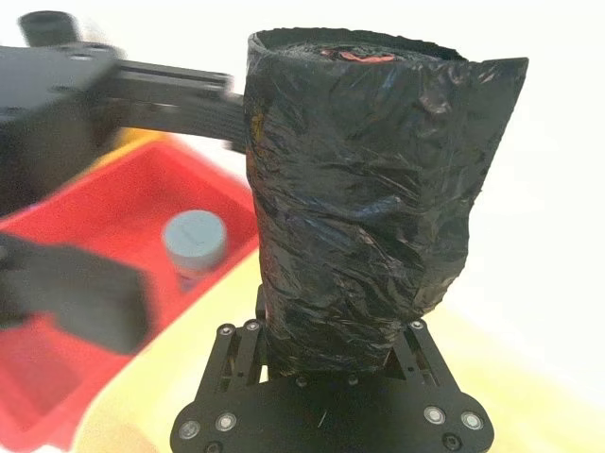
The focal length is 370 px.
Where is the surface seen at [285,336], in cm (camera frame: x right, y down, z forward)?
(-0.6, 3.3, 11.0)

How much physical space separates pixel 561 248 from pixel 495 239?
0.114 ft

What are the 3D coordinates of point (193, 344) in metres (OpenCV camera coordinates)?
(-0.089, 0.095, 0.295)

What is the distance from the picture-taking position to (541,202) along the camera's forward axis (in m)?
0.20

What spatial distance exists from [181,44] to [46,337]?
280mm

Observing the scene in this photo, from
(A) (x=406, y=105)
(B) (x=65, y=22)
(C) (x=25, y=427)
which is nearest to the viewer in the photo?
(A) (x=406, y=105)

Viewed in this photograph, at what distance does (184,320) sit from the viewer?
267 mm

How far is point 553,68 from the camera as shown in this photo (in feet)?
0.52

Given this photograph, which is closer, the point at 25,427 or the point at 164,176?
the point at 25,427

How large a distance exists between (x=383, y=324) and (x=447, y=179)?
4.2 cm

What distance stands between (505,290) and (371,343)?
0.18 meters

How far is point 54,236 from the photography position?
13.69 inches

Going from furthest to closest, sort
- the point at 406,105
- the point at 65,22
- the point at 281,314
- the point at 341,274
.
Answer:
the point at 65,22, the point at 281,314, the point at 341,274, the point at 406,105

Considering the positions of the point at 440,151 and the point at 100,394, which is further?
the point at 100,394

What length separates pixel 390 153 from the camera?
6.5cm

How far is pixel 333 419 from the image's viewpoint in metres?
0.10

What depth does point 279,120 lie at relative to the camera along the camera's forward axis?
7.0 centimetres

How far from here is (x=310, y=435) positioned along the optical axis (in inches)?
3.68

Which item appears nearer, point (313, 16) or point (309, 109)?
point (309, 109)

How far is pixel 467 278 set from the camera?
26.0cm

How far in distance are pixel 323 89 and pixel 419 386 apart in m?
0.09

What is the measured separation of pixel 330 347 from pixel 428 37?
16.2 centimetres

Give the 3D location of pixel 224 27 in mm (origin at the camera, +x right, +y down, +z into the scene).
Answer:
(-60, -150, 277)
